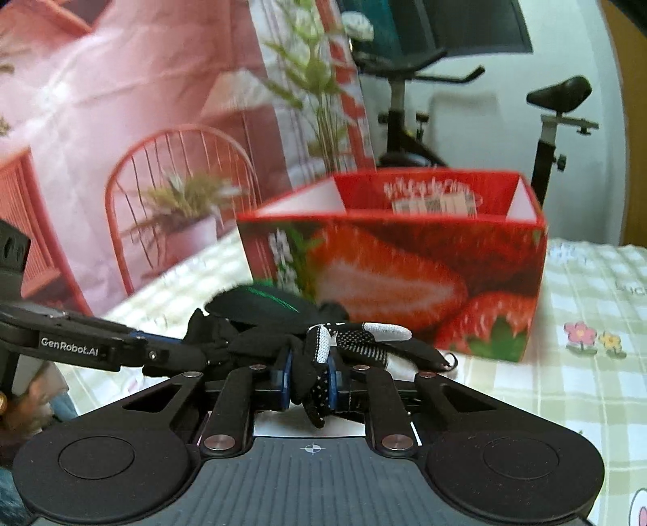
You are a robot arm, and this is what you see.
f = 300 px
Q: Which is the more faraway one, the strawberry box located at (404, 259) or the spot at pixel (237, 267)?
A: the spot at pixel (237, 267)
Q: Which is the more faraway one, the spot at pixel (493, 193) or the spot at pixel (547, 336)?
A: the spot at pixel (493, 193)
Q: Which is the more faraway one, the spot at pixel (207, 293) or the spot at pixel (159, 134)?
A: the spot at pixel (159, 134)
Q: Which is the more faraway one, the spot at pixel (286, 165) or the spot at pixel (125, 133)?
A: the spot at pixel (286, 165)
Q: Taking depth into account, what's the distance between the spot at pixel (207, 293) and the strawberry box located at (404, 259)? Give it in centimeters.
A: ~34.4cm
